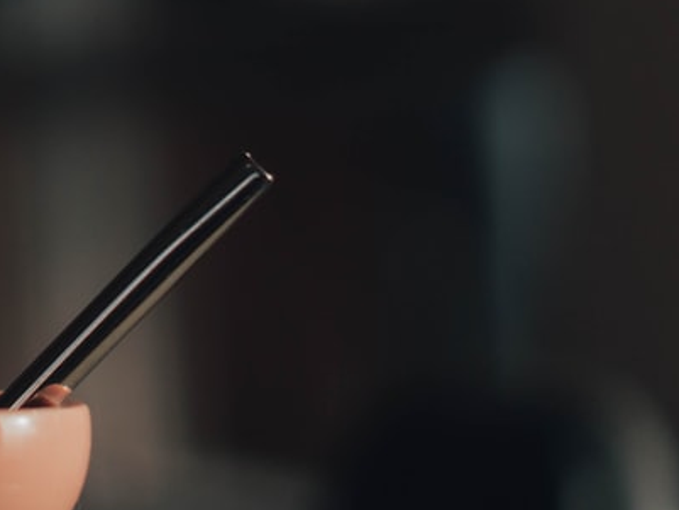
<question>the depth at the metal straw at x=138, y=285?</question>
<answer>53.7 cm or so.</answer>
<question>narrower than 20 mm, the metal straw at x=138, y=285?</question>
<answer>Yes</answer>
